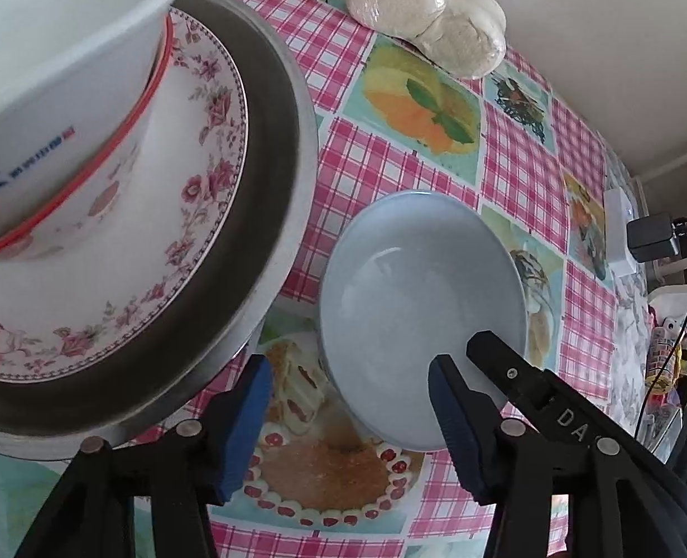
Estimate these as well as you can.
Tell me the distance between the camera and point (x=220, y=213). 4.4 in
In this picture, how far from the camera is point (x=457, y=404)? 3.4 in
Would you say point (x=349, y=532) sits under 3 in away from the camera? Answer yes or no. no
Please report the distance between the lens and point (x=531, y=263). 9.9 in
